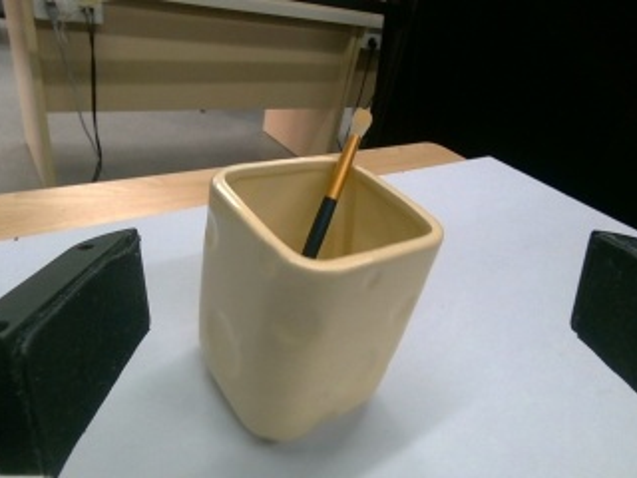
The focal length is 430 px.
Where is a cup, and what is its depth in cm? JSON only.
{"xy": [311, 299], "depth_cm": 15.3}
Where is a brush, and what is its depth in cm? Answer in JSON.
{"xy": [335, 184], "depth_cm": 21.9}
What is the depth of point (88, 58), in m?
1.309
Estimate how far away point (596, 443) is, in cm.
24.8
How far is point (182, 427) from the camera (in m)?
0.209
